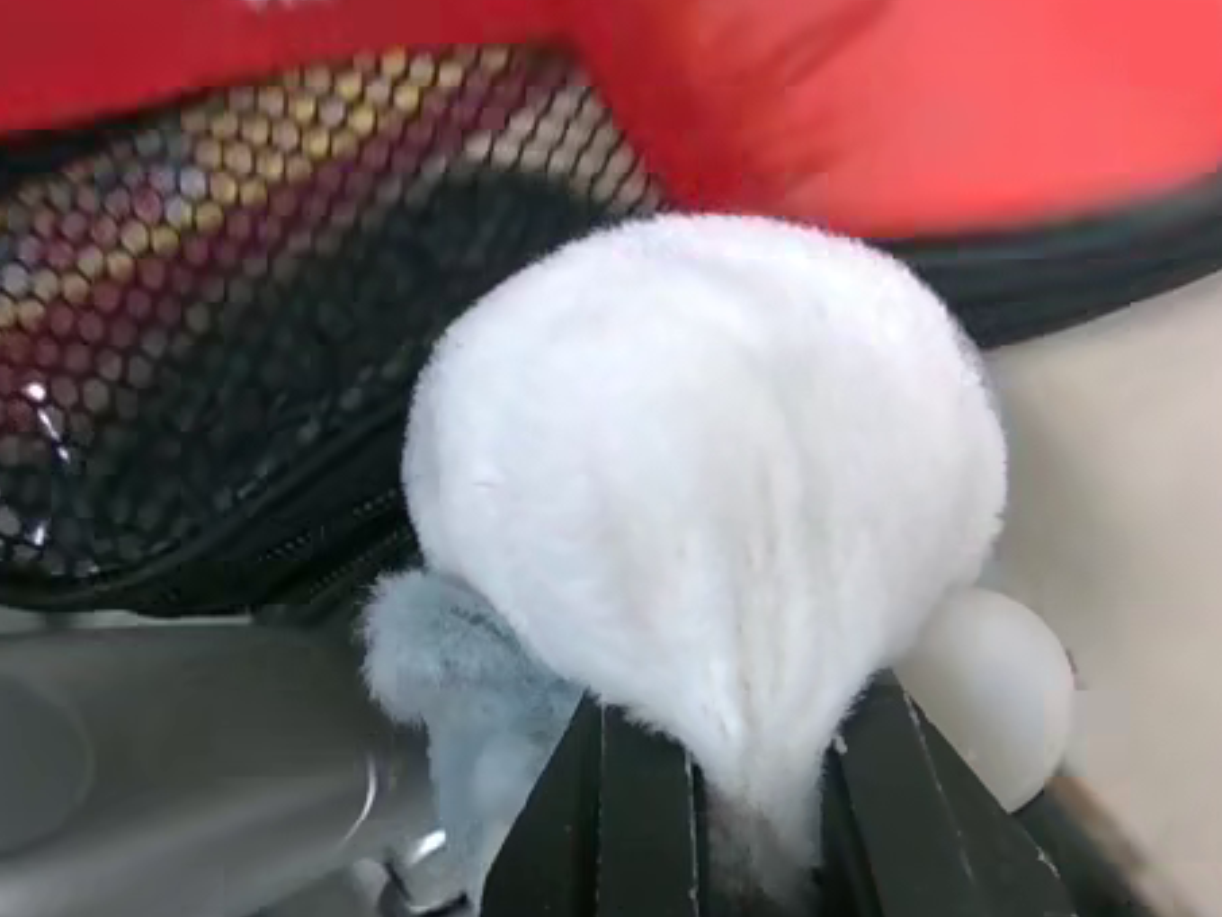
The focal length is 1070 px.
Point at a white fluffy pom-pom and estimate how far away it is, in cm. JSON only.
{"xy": [710, 494], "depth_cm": 7.2}
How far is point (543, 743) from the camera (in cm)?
8.5
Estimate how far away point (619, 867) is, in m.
0.066
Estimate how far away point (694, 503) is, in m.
0.072
